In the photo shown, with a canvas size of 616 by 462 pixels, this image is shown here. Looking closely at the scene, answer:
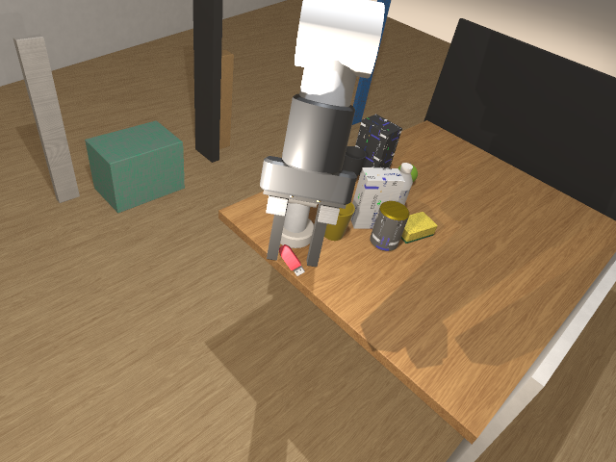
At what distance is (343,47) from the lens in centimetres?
46.6

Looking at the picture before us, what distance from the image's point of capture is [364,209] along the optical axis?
1.159 metres

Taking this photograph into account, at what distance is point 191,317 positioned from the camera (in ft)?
6.564

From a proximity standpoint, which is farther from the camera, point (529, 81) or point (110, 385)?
point (110, 385)

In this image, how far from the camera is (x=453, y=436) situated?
5.797 feet

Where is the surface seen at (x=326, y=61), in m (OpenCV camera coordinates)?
(0.020, -0.178, 0.479)

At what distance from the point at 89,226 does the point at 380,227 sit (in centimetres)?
176.7

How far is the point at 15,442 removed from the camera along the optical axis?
152.3cm

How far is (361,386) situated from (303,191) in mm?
1505

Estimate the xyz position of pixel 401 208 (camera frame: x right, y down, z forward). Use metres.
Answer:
(0.229, -0.055, 1.113)

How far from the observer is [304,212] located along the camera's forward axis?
1066mm

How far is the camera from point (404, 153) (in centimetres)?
153.8

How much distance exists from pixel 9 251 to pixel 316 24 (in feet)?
7.211

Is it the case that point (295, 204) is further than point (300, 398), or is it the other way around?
point (300, 398)

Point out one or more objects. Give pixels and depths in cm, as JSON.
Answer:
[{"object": "box", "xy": [377, 141], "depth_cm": 129.6}, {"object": "USB stick", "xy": [291, 259], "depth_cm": 59.4}, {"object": "sponge", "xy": [418, 227], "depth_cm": 118.5}]

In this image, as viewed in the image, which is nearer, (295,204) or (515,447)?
(295,204)

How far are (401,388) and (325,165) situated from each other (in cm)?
159.9

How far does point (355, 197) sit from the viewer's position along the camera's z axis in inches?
46.70
